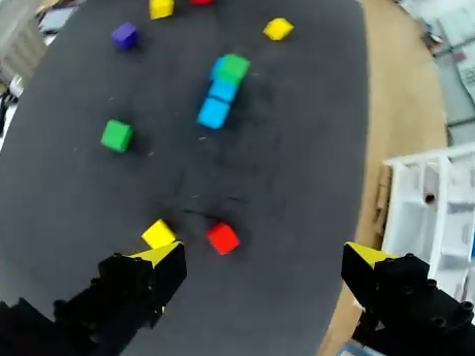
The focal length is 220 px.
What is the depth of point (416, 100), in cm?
209.9
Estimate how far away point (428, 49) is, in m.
2.75
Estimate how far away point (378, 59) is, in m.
1.83
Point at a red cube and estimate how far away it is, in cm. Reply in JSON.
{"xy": [222, 237], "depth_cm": 26.8}
